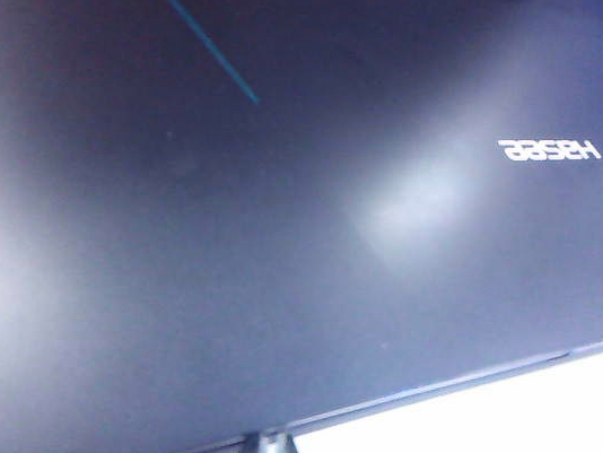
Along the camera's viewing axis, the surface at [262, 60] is 17 cm out.
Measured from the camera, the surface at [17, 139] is 13 cm away.
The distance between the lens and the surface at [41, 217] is 11 cm.
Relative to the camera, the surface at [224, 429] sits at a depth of 10 cm.
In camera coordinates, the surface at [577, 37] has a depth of 26 cm.
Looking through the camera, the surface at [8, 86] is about 13 cm away.
